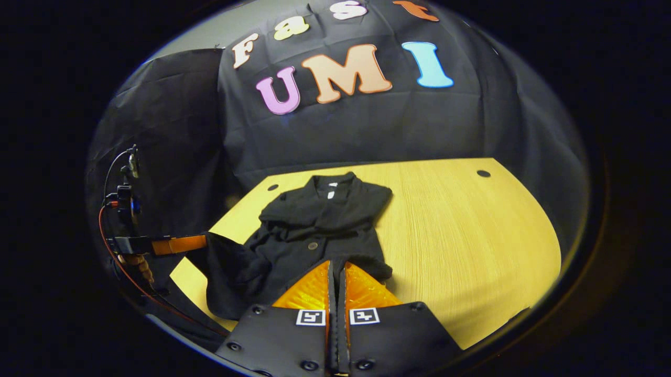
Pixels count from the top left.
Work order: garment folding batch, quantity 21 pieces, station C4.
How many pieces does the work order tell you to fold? 21 pieces
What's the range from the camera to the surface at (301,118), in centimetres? 79.9
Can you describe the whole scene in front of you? A black jacket lies partly folded on a light wood-grain tabletop, with my orange-tipped gripper in front of it and another gripper reaching in from the left. Dark fabric hangs behind the table, with colourful letters spelling 'Fast UMI' on it.
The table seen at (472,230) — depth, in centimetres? 27.8
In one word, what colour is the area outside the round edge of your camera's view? Black
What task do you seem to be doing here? I seem to be folding a dark garment on a table.
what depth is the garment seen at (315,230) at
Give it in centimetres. 36.9
